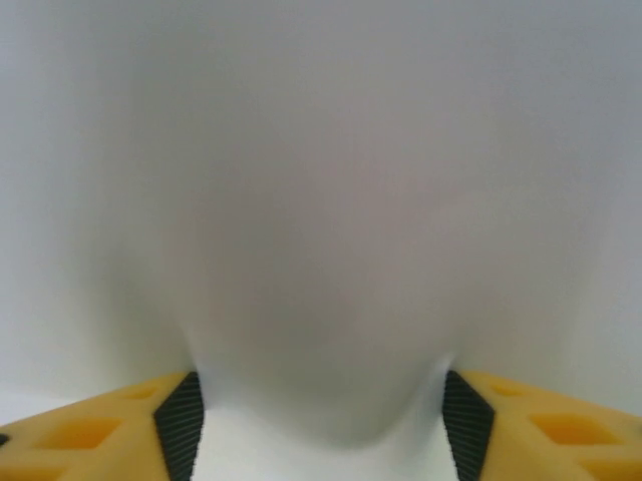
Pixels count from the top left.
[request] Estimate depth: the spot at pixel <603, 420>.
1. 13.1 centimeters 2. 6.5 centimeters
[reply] 2. 6.5 centimeters
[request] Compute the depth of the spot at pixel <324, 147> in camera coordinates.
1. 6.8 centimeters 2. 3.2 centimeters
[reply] 1. 6.8 centimeters
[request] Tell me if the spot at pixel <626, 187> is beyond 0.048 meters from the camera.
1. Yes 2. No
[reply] 1. Yes
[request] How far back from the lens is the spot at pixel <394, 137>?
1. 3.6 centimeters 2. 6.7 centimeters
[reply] 2. 6.7 centimeters
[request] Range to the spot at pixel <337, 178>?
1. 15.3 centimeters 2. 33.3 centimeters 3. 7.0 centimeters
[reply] 3. 7.0 centimeters
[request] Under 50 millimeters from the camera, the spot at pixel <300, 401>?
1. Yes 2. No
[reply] 2. No
